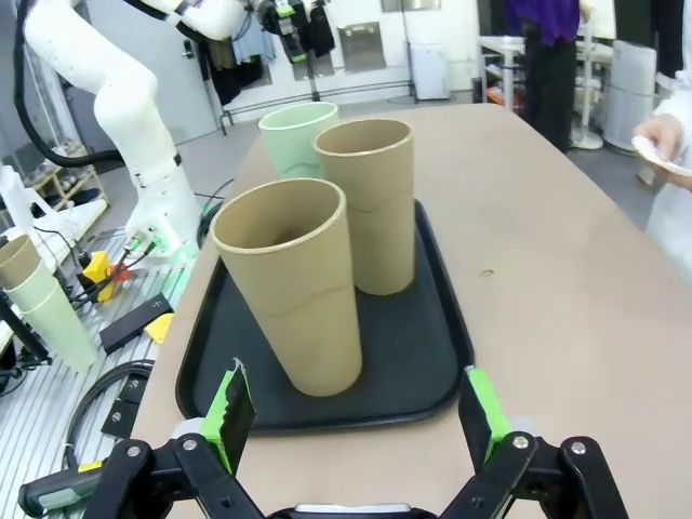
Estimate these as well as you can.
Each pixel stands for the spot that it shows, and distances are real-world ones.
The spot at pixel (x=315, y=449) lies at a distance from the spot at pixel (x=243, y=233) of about 0.17 meters.
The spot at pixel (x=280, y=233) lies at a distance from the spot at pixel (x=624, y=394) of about 0.31 meters.
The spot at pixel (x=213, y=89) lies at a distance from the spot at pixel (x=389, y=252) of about 4.03 meters.
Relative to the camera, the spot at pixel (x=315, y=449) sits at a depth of 0.28 meters.
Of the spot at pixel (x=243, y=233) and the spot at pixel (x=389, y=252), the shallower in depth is the spot at pixel (x=243, y=233).
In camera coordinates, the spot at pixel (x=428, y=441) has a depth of 0.27 meters.
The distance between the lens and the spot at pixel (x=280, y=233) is 0.29 meters.
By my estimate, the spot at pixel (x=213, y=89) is 3.62 meters from the camera.
